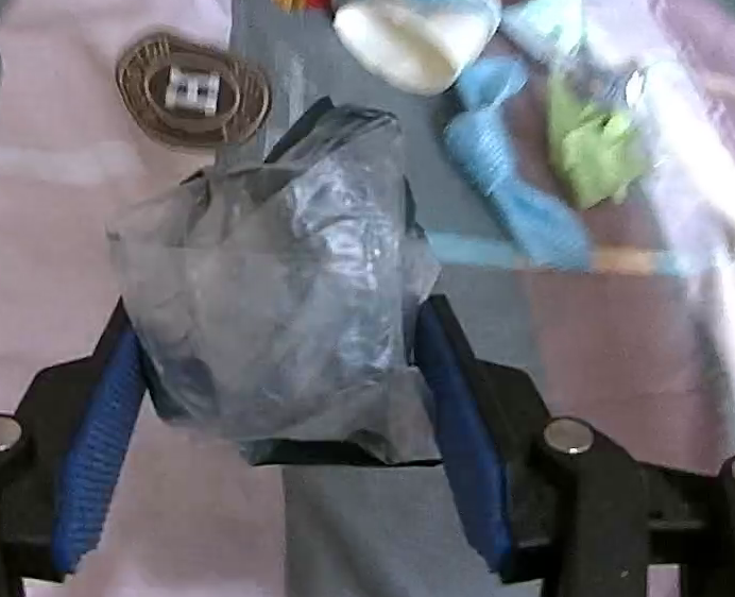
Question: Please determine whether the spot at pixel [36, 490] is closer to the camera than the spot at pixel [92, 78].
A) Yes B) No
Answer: A) Yes

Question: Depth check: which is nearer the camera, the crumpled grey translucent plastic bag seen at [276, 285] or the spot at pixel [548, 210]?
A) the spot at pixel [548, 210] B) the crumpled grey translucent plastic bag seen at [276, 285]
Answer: B) the crumpled grey translucent plastic bag seen at [276, 285]

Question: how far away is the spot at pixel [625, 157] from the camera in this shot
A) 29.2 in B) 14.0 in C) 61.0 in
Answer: B) 14.0 in

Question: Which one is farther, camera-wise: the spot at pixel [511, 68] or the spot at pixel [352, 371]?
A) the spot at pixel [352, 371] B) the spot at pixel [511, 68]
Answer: B) the spot at pixel [511, 68]

